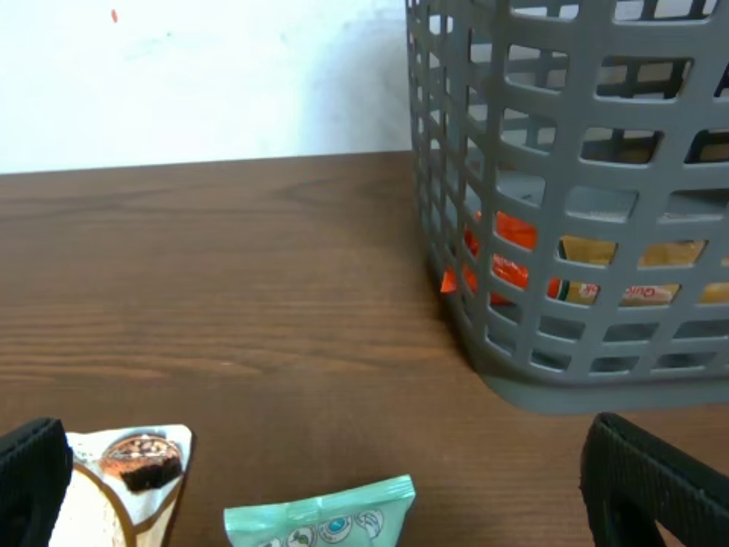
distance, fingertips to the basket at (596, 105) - 14.7 cm
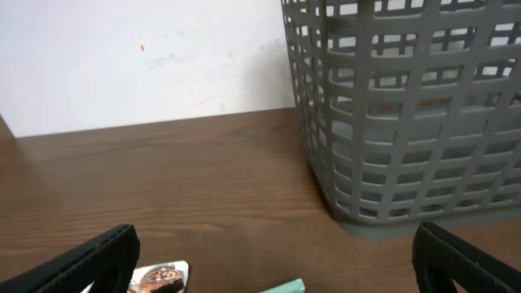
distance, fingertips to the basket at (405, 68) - 14.4 cm
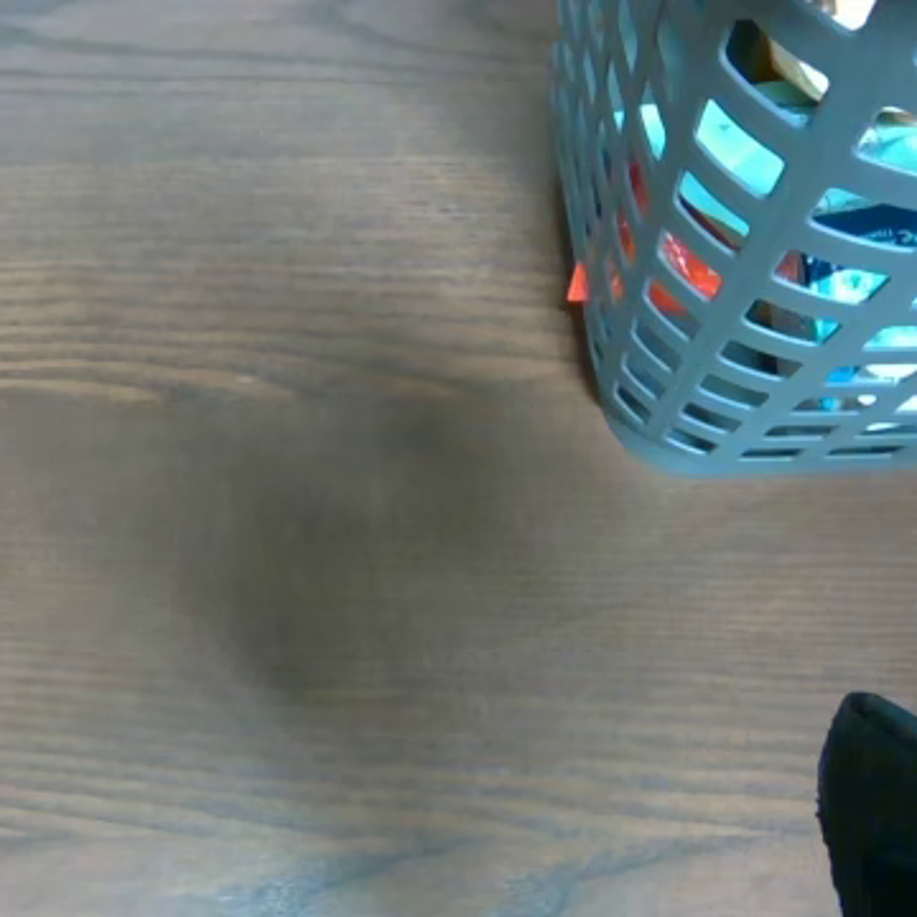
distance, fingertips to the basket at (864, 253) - 16.2 cm
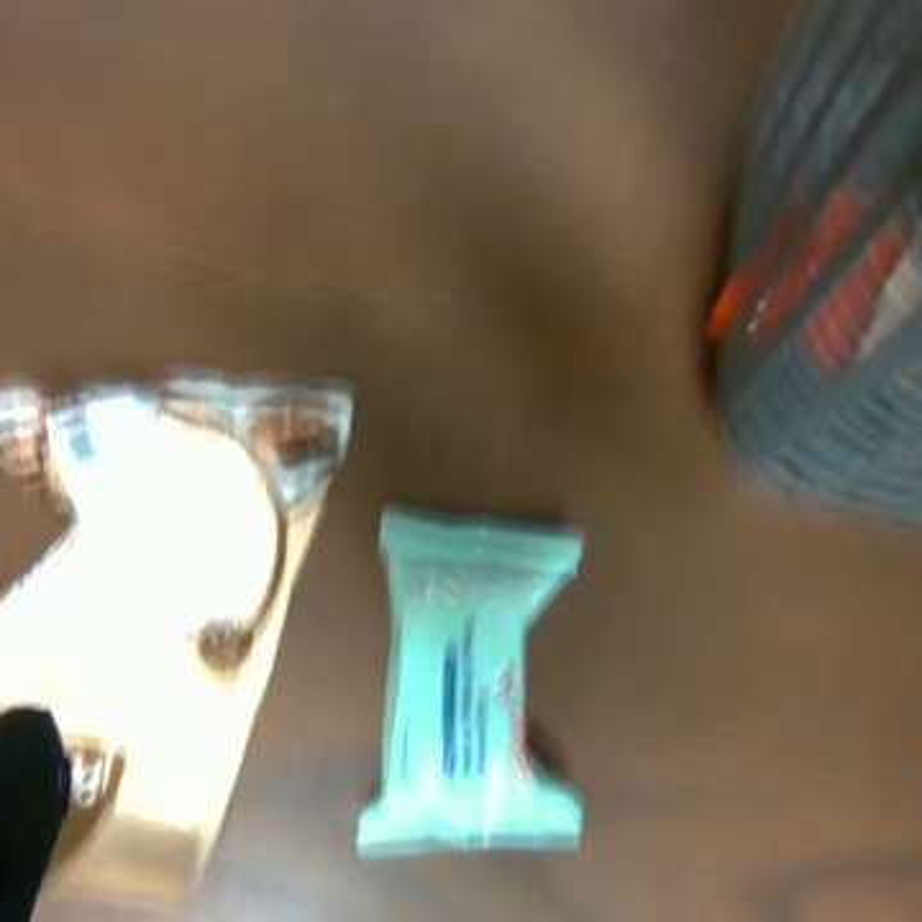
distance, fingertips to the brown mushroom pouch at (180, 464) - 29.8 cm
